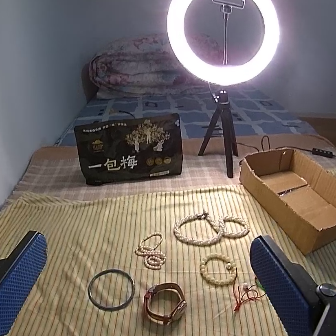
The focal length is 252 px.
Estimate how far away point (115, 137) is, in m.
0.552
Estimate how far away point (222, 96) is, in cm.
55.7
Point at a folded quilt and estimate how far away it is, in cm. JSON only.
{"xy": [137, 70], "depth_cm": 123.6}
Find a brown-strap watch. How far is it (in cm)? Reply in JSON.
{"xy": [166, 303], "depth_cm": 31.5}
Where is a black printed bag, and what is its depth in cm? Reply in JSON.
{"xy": [131, 154], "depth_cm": 56.8}
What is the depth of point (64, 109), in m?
1.000
